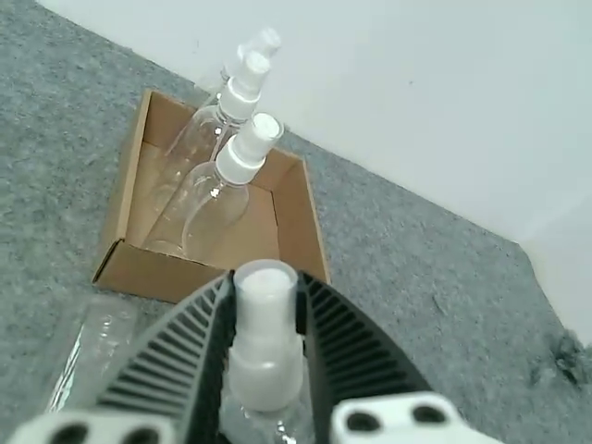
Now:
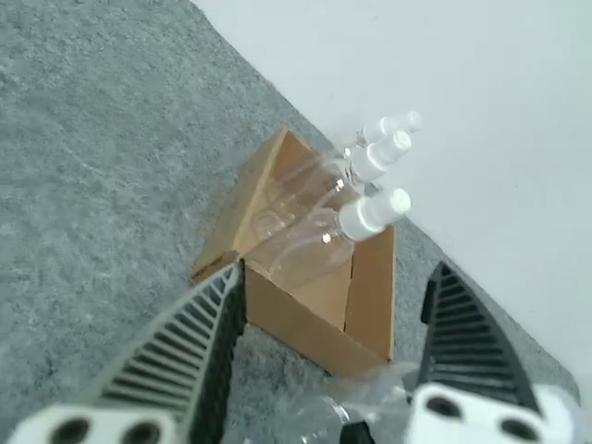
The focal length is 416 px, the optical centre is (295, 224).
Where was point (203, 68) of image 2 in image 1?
[40, 52]
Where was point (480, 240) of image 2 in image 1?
[394, 145]
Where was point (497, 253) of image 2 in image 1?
[414, 153]
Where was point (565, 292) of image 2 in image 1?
[485, 168]
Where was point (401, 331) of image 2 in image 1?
[342, 257]
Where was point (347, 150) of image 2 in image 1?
[219, 94]
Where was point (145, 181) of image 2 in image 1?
[3, 197]
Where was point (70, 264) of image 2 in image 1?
out of view
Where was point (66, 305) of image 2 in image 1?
out of view
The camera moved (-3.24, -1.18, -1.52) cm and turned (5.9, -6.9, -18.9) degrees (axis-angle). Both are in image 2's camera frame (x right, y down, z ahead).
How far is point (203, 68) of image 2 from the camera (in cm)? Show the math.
Match in image 1: (40, 52)
Lens distortion: small
Corrected for the turn = (40, 52) rotated by (-5.9, 6.9, 18.9) degrees = (167, 50)
Disparity in x = 167 − 203 = -36 px
Pixels from centre = 167 − 295 = -128 px
Depth = (focal length × move right − pixels from centre × move ahead) ÷ disparity = (416 × (-3.24) − (-128) × (-1.52)) ÷ (-36) = (-1347.84 − 194.56) ÷ (-36) = -1542.4 ÷ (-36) = 42.8 cm
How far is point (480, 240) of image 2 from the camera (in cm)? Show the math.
Match in image 1: (394, 145)
Lens distortion: small
Corrected for the turn = (394, 145) rotated by (-5.9, 6.9, 18.9) degrees = (461, 231)
Disparity in x = 461 − 480 = -19 px
Pixels from centre = 461 − 295 = 166 px
Depth = (focal length × move right − pixels from centre × move ahead) ÷ disparity = (416 × (-3.24) − 166 × (-1.52)) ÷ (-19) = (-1347.84 − (-252.32)) ÷ (-19) = -1095.52 ÷ (-19) = 57.7 cm
